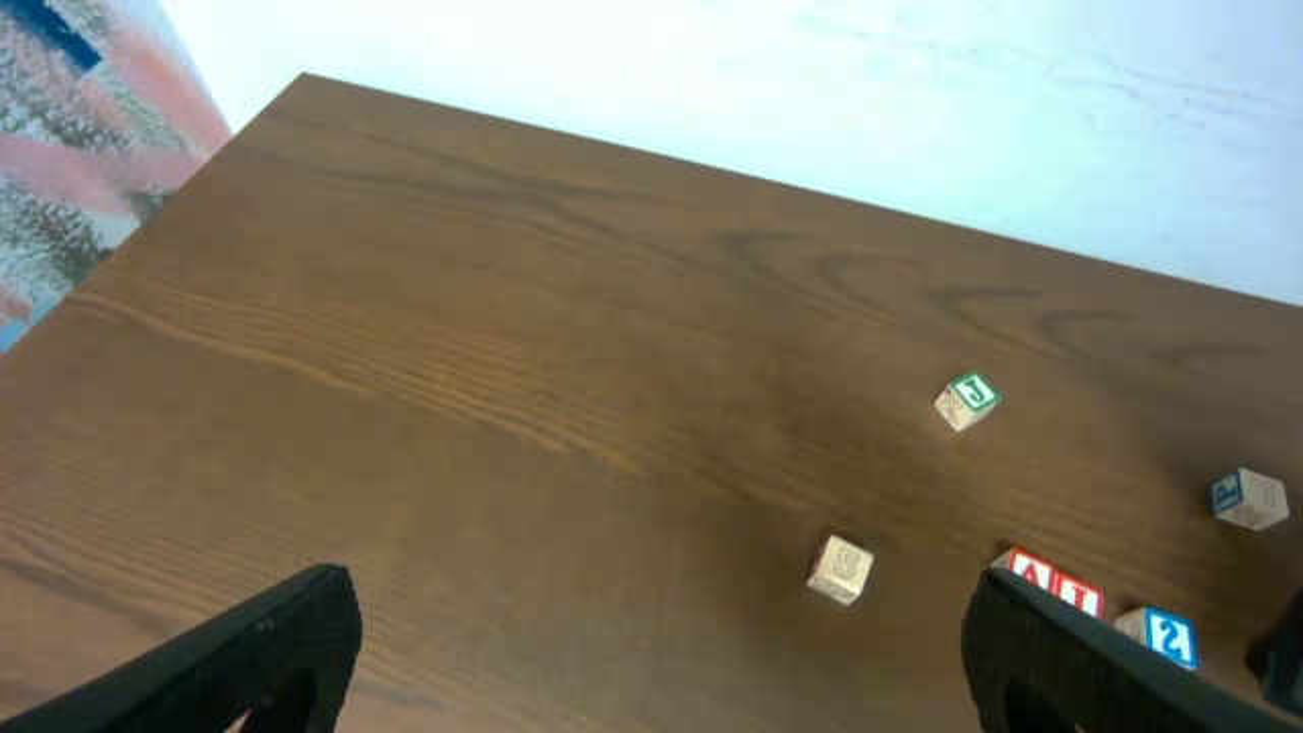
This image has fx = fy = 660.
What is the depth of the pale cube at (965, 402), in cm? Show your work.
Physical span ≈ 4.1 cm
Endpoints: (948, 420), (987, 381)
Span in pixels = sqrt((987 - 948)^2 + (420 - 381)^2) = 55 px
Distance = focal length * physical span / span in pixels = 660 * 4.1 / 55 = 49.2 cm
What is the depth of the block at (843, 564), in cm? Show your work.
Physical span ≈ 3.4 cm
Endpoints: (829, 594), (853, 546)
Span in pixels = sqrt((853 - 829)^2 + (594 - 546)^2) = 54 px
Distance = focal length * physical span / span in pixels = 660 * 3.4 / 54 = 41.6 cm
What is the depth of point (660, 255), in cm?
61.0
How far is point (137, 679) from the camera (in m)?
0.062
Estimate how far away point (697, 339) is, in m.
0.558
